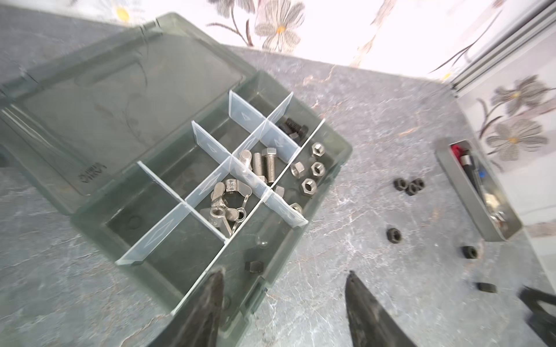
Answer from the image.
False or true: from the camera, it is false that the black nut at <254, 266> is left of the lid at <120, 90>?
true

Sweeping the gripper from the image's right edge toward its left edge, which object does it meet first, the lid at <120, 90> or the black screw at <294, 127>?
the black screw

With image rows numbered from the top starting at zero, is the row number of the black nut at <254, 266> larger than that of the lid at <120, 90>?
yes

